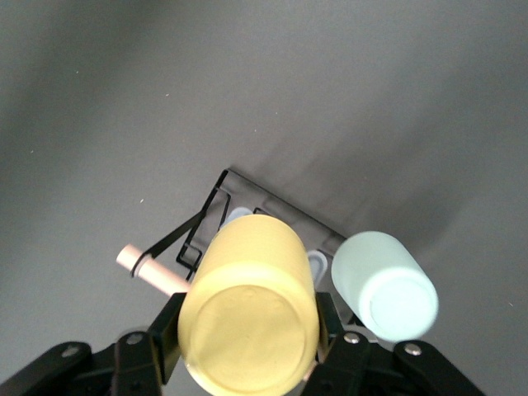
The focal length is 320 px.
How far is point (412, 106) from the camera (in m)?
0.355
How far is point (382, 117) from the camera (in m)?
0.359
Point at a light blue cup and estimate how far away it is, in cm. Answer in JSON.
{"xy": [378, 278], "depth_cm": 22.9}
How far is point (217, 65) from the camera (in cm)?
36.1
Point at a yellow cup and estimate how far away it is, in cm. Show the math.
Location: (248, 323)
Edges: (182, 305), (315, 305)
Size in the image = 315 - 182 = 133 px
Actual size ≈ 5.5 cm
Depth = focal length · actual size / size in the image = 320 · 5.5 / 133 = 13.2 cm
